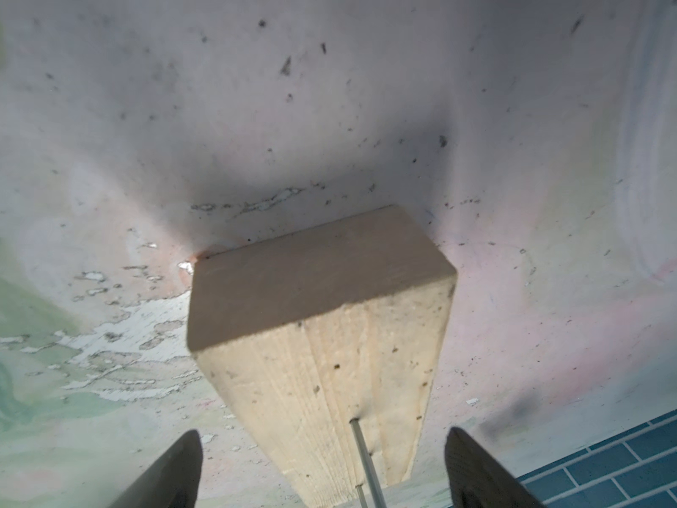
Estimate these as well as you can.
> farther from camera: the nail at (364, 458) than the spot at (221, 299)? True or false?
true
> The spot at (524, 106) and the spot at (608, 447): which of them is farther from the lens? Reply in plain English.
The spot at (608, 447), I'd say.
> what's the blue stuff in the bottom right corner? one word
Tiles
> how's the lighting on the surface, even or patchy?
Patchy, with soft shadows around the block
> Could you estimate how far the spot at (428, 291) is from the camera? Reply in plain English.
It's 8.4 centimetres away.
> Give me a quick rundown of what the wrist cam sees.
A pale wooden block sits on a worn, whitish surface with faint pink and green tints, dark specks and flaking patches. Thin metal rods or nails stick out of the block towards the camera, and two dark gripper fingers show at the bottom edge. Blue tiles with light grout lines fill the bottom right corner.
